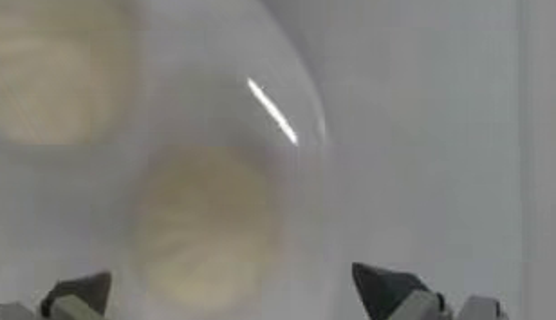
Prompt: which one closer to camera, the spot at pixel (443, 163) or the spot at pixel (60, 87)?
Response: spot at pixel (60, 87)

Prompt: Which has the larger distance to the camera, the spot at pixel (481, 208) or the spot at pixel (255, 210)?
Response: spot at pixel (481, 208)

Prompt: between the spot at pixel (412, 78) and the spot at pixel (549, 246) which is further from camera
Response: spot at pixel (549, 246)

